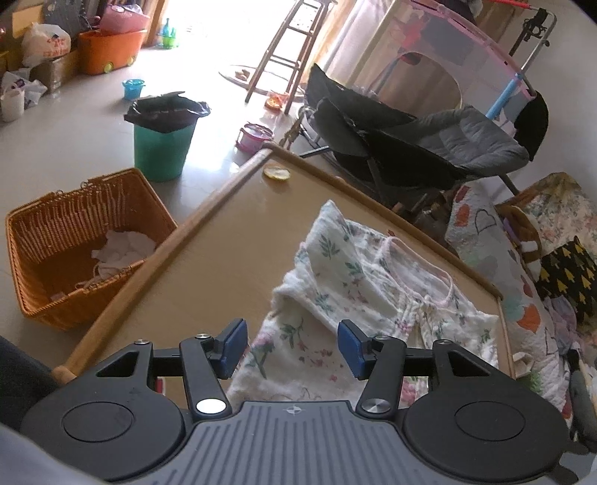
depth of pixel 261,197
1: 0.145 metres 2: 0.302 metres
2
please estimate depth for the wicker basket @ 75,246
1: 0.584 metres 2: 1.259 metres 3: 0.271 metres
1
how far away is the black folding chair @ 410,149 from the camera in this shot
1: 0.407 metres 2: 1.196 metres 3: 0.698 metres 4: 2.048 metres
3
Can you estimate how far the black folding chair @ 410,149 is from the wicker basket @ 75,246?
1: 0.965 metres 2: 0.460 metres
1
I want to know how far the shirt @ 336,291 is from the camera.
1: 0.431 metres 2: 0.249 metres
2
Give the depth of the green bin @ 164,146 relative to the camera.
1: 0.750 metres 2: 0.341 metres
1
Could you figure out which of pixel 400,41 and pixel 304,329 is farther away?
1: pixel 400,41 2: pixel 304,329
1
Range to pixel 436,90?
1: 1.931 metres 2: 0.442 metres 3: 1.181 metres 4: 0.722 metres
1
